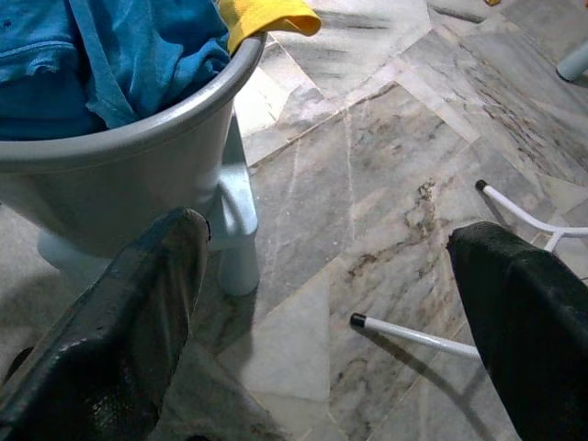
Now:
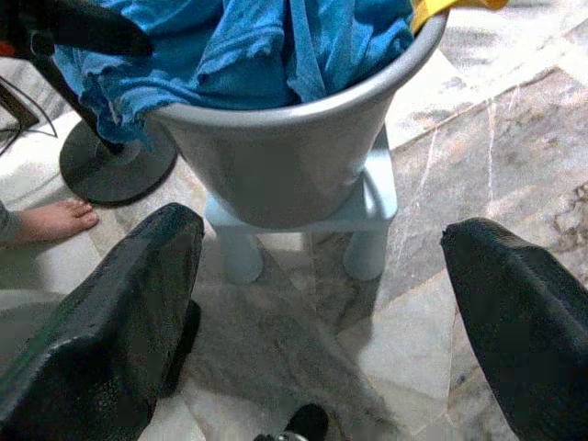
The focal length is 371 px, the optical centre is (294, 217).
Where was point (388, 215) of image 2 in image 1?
[249, 230]
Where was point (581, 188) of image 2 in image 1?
[422, 188]
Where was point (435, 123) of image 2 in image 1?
[298, 133]
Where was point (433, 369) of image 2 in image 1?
[313, 372]
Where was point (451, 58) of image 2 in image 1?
[308, 72]
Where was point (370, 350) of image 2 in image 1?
[252, 365]
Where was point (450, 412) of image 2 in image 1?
[332, 411]
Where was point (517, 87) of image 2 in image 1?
[367, 100]
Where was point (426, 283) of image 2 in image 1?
[301, 289]
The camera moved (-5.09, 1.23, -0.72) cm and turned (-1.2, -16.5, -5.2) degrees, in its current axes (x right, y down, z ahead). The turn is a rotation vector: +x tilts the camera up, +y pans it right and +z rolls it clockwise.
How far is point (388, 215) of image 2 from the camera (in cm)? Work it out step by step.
In image 1: (249, 230)
Lens distortion: small
Without the rotation = (249, 230) rotated by (1.2, 16.5, 5.2) degrees = (356, 223)
Disparity in x = 356 − 388 = -32 px
Pixels from centre = 356 − 294 = 62 px
Depth = (focal length × move right − pixels from centre × move ahead) ÷ disparity = (371 × (-5.09) − 62 × (-0.72)) ÷ (-32) = (-1888.39 − (-44.64)) ÷ (-32) = -1843.75 ÷ (-32) = 57.6 cm
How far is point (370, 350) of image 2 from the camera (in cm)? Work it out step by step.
In image 1: (252, 365)
Lens distortion: small
Without the rotation = (252, 365) rotated by (1.2, 16.5, 5.2) degrees = (346, 357)
Disparity in x = 346 − 370 = -24 px
Pixels from centre = 346 − 294 = 52 px
Depth = (focal length × move right − pixels from centre × move ahead) ÷ disparity = (371 × (-5.09) − 52 × (-0.72)) ÷ (-24) = (-1888.39 − (-37.44)) ÷ (-24) = -1850.95 ÷ (-24) = 77.1 cm
